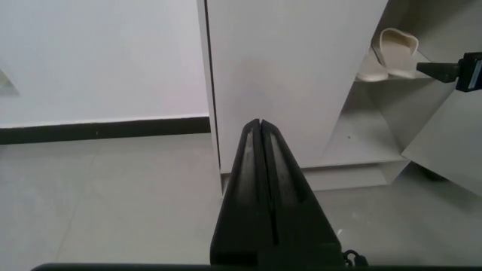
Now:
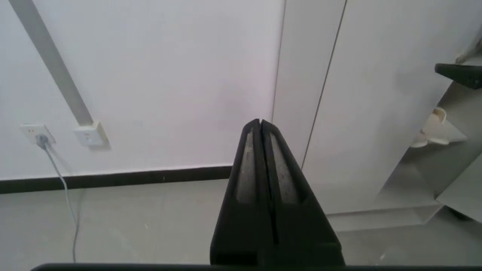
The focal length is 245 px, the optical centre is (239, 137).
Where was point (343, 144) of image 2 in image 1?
[266, 63]
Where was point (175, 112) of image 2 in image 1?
[83, 44]
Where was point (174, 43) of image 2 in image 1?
out of view
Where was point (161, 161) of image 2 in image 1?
[86, 112]
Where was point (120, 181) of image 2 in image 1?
[43, 137]
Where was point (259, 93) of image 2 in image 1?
[186, 17]
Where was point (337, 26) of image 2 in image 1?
out of view
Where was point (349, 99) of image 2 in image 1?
out of view
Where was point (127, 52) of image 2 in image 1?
out of view
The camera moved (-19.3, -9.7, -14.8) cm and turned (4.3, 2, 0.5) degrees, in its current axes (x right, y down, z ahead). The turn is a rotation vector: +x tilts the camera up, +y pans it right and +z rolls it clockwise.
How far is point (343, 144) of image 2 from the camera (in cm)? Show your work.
Match in image 1: (266, 63)
Lens distortion: small
With the camera's turn undone = (266, 63) rotated by (-4.3, -2, -0.5) degrees = (256, 83)
Parallax in x = 256 - 343 = -87 px
Pixels from centre = 256 - 239 = 17 px
Depth = (focal length · move right - pixels from centre · move ahead) / parallax = (245 · (-19.3) - 17 · (-14.8)) / (-87) = (-4728.5 - (-251.6)) / (-87) = -4476.9 / (-87) = 51.5 cm
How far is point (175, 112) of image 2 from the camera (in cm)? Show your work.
Match in image 1: (83, 44)
Lens distortion: small
With the camera's turn undone = (83, 44) rotated by (-4.3, -2, -0.5) degrees = (74, 64)
Parallax in x = 74 - 175 = -101 px
Pixels from centre = 74 - 239 = -165 px
Depth = (focal length · move right - pixels from centre · move ahead) / parallax = (245 · (-19.3) - (-165) · (-14.8)) / (-101) = (-4728.5 - 2442) / (-101) = -7170.5 / (-101) = 71.0 cm
